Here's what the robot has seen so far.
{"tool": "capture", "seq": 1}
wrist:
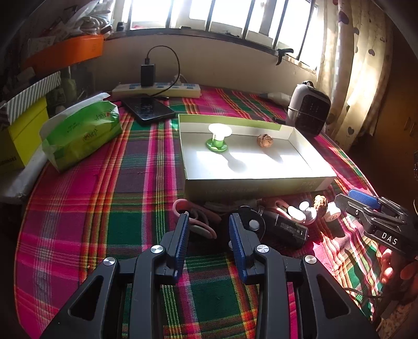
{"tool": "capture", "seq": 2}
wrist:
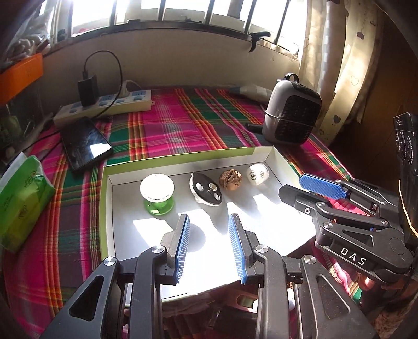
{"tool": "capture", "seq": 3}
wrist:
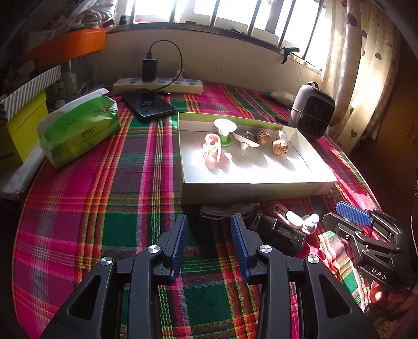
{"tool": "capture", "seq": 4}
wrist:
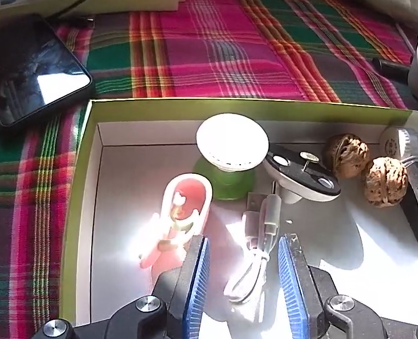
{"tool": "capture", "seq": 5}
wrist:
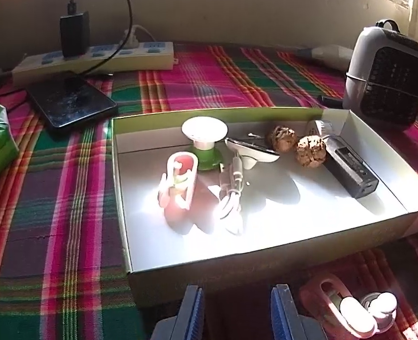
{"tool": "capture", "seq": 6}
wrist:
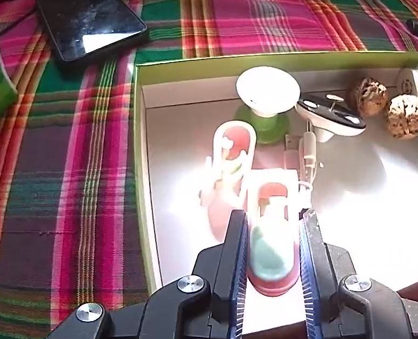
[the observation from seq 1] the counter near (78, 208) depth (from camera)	0.138 m
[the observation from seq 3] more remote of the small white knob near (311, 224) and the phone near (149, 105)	The phone
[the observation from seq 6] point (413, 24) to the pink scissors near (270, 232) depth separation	0.171 m
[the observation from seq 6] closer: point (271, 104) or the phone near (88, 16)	Point (271, 104)
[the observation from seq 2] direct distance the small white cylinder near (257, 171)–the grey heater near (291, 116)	0.145 m
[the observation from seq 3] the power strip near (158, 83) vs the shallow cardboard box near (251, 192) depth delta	0.197 m
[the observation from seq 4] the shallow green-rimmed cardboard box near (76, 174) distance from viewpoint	0.131 m
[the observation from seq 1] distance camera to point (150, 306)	0.042 m
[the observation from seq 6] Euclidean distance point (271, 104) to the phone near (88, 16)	0.193 m
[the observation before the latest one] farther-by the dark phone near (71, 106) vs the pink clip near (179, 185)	0.098 m
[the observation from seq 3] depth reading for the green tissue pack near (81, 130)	0.171 m
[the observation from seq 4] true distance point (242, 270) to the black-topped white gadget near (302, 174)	0.056 m
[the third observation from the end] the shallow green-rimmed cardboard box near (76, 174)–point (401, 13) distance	0.467 m
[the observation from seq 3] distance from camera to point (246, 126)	0.275 m
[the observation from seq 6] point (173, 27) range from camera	0.260 m
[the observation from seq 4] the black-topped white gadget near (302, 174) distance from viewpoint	0.154 m
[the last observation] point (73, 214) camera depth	0.171 m
